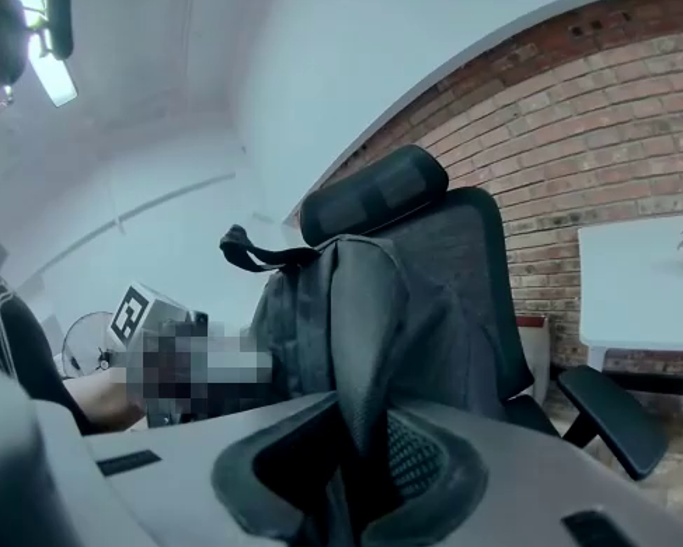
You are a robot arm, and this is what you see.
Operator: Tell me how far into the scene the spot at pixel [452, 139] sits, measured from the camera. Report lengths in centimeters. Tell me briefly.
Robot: 69.6 cm.
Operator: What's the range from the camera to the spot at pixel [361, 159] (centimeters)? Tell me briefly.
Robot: Maybe 109.5 cm.
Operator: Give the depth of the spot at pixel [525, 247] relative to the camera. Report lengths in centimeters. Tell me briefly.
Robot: The camera is 64.9 cm from the spot at pixel [525, 247].
